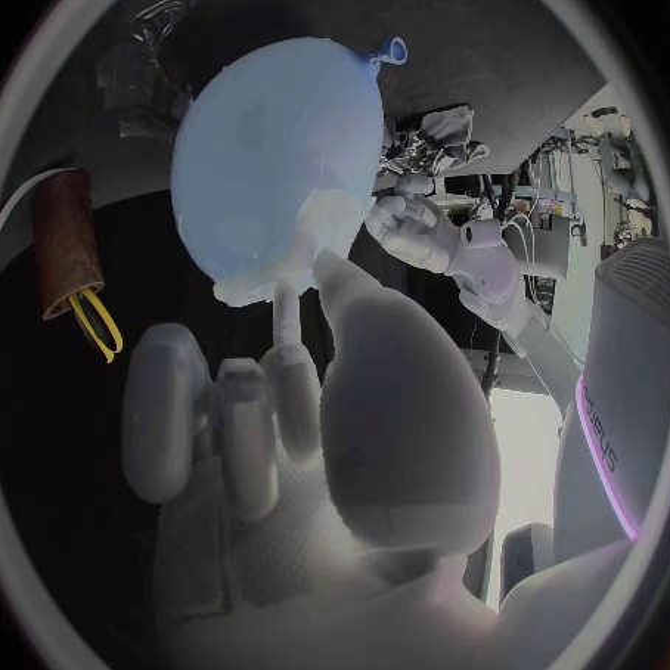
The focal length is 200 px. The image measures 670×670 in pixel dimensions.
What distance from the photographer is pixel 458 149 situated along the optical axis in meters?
0.308

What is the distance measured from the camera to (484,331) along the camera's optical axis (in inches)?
99.58

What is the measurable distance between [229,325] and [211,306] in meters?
0.092

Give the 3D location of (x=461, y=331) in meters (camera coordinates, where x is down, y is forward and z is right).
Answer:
(-0.054, 2.752, 1.970)

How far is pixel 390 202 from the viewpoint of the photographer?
0.222 meters

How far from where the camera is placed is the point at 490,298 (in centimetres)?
24.4

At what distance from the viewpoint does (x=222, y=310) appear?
63.7 cm

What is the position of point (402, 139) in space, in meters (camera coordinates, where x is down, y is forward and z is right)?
(-0.265, 0.265, 0.116)

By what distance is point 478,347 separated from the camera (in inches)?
104.87

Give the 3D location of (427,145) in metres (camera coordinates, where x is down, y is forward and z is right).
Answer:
(-0.296, 0.299, 0.183)

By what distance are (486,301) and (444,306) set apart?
9.510 ft

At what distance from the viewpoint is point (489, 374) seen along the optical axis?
2.044 ft

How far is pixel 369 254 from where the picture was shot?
1.616 metres

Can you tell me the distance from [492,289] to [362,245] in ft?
4.449

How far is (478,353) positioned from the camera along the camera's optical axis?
262.0 cm
